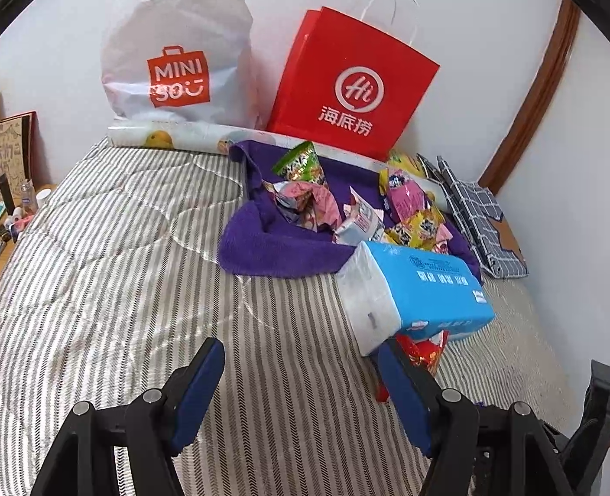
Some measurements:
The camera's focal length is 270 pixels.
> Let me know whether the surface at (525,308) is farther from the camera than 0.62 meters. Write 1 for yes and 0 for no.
0
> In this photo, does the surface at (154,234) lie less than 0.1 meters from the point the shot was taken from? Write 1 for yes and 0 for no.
0
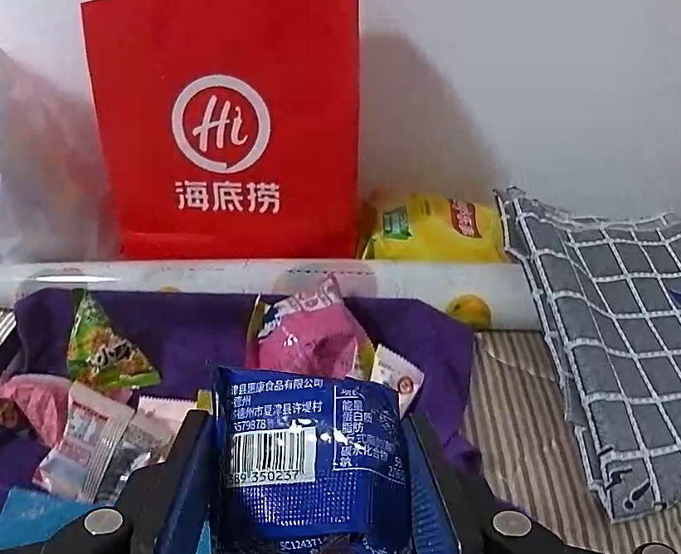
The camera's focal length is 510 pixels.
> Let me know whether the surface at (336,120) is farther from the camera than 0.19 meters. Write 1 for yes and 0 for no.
1
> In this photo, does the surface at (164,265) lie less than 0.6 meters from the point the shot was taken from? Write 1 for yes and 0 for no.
1
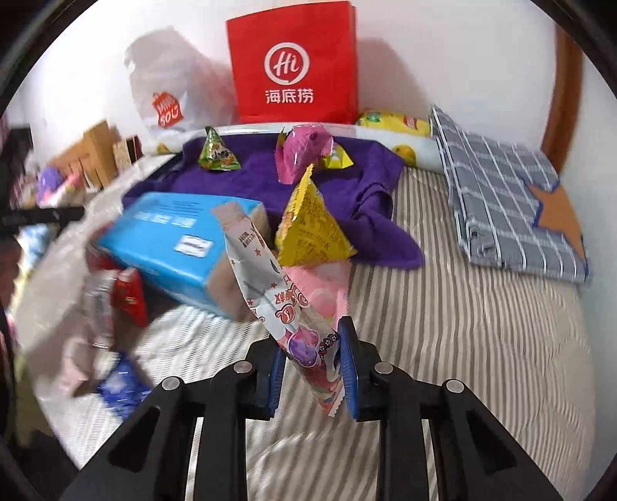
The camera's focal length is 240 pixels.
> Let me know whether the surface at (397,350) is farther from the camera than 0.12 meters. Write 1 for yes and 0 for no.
1
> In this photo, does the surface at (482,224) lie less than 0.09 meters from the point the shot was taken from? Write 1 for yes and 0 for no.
0
